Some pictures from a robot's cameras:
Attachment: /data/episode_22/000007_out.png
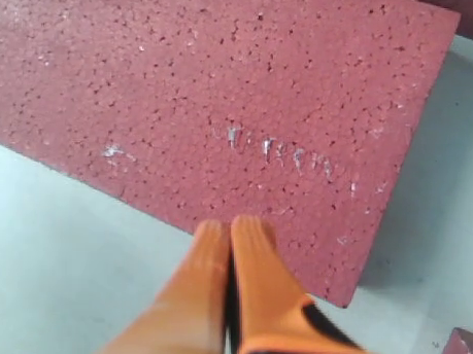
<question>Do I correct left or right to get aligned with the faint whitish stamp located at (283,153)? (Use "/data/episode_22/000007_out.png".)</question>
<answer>right</answer>
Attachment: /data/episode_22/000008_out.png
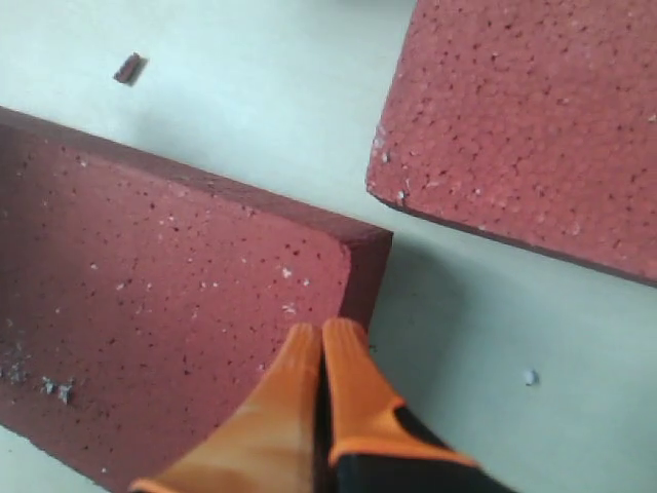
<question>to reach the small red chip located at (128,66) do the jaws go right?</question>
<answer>no</answer>
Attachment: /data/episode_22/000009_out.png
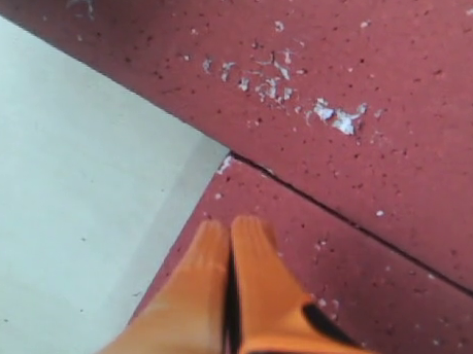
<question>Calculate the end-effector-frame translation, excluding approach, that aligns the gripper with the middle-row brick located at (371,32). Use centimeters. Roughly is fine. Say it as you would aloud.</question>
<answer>right four centimetres and up four centimetres</answer>
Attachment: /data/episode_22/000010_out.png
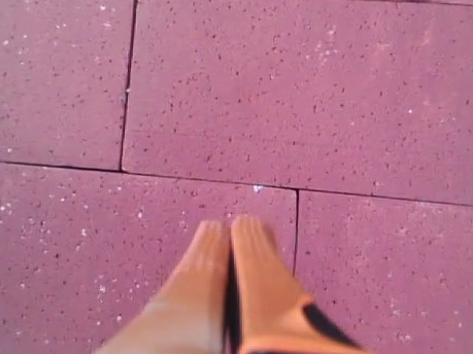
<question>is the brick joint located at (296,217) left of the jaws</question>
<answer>no</answer>
